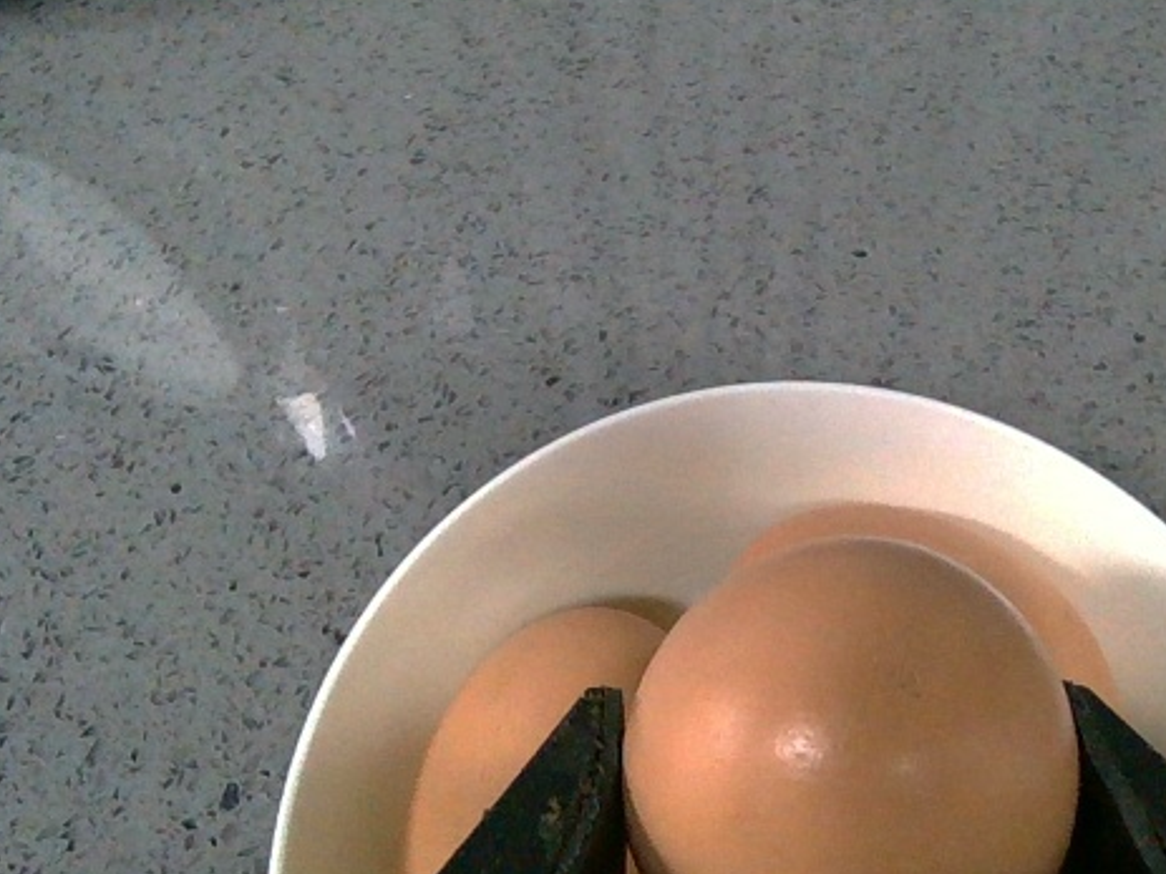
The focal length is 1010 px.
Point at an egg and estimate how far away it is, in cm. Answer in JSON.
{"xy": [849, 744], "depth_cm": 7.7}
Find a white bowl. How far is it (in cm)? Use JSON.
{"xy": [633, 510], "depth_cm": 14.0}
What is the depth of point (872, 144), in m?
0.240
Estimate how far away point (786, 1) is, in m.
0.273
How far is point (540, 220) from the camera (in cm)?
22.7
